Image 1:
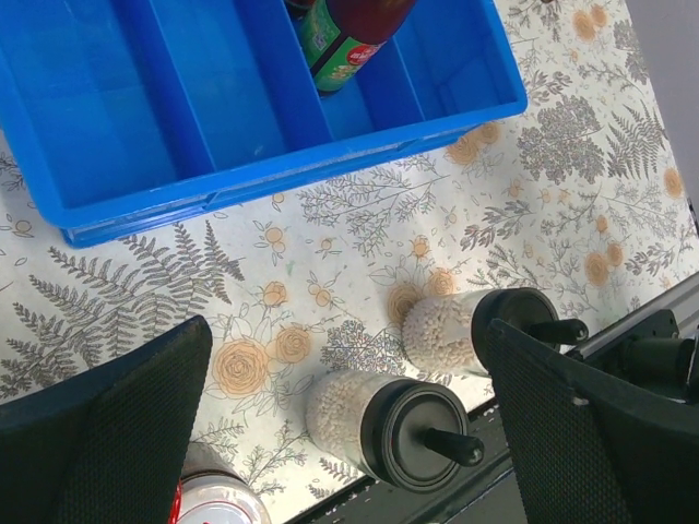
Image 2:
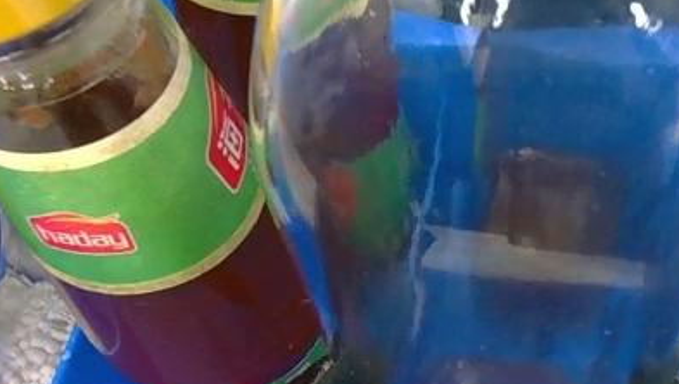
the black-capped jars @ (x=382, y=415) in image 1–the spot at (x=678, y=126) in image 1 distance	0.65m
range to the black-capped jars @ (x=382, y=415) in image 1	0.26m
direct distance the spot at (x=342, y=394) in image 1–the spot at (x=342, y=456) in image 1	0.04m
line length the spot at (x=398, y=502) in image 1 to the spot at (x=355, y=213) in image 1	0.23m
